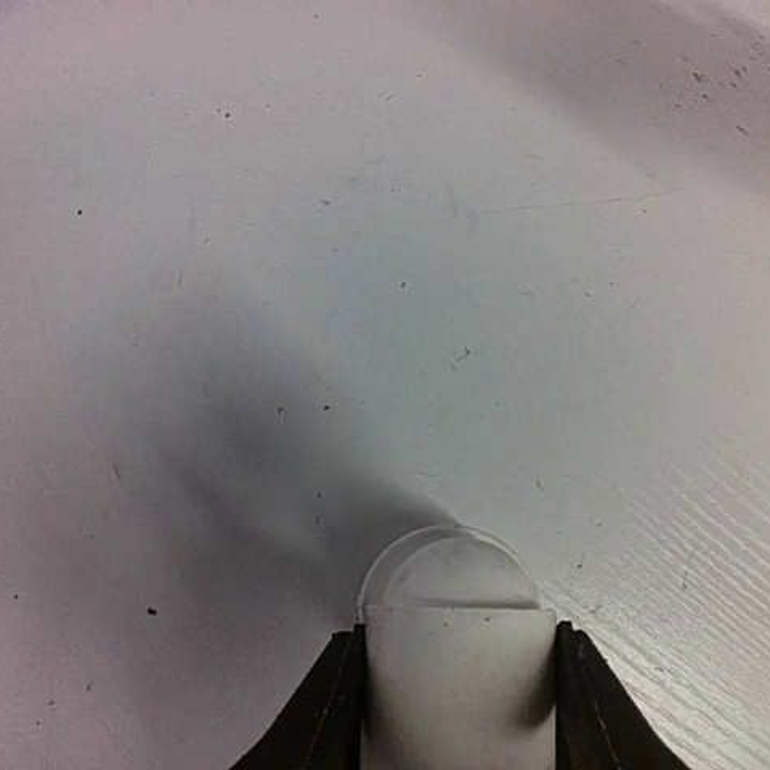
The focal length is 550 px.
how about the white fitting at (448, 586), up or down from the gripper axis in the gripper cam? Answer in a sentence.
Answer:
Going by the hand-eye camera, the hand must shift toward the white fitting at (448, 586) up.
